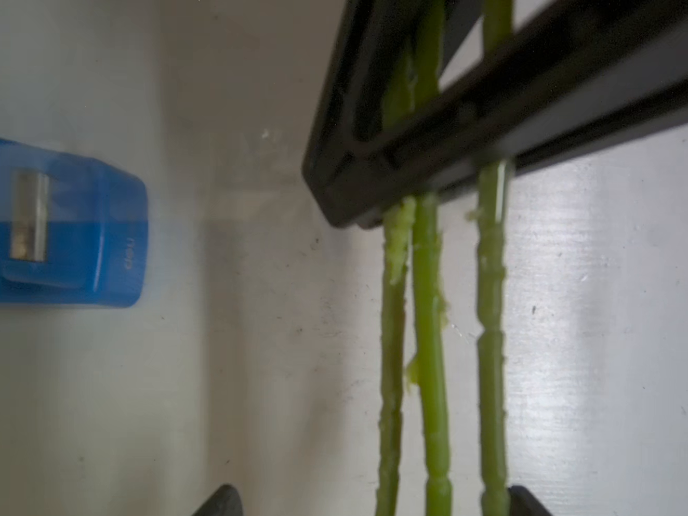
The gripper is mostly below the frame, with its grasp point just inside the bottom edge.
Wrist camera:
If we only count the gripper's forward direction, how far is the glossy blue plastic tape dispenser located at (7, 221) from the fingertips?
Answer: 4.5cm
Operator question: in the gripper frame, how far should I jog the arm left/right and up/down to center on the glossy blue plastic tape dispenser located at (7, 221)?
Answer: Left by 11.4cm; up by 6.3cm
